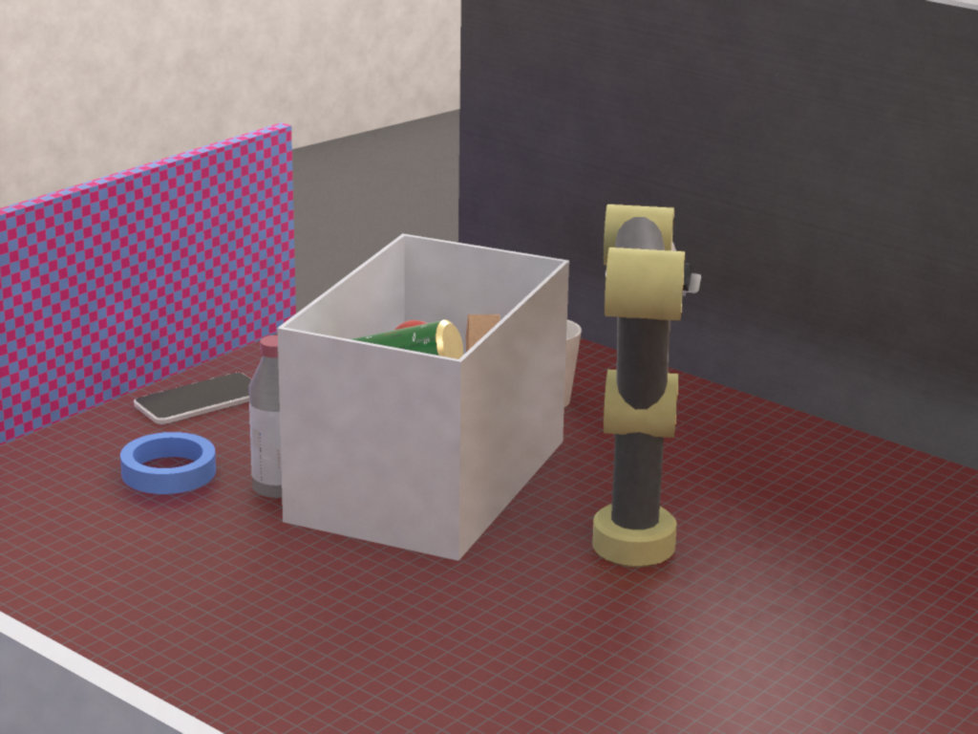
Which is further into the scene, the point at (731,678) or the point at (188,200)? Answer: The point at (188,200)
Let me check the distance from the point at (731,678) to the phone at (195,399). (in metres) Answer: 0.80 metres
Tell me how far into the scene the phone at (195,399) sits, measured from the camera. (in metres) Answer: 2.37 metres
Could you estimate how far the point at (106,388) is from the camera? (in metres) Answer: 2.69 metres
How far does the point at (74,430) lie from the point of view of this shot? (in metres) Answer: 2.31 metres
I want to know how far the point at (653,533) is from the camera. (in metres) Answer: 2.04 metres
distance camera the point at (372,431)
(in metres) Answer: 2.03 metres
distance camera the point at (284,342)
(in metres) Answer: 2.03 metres
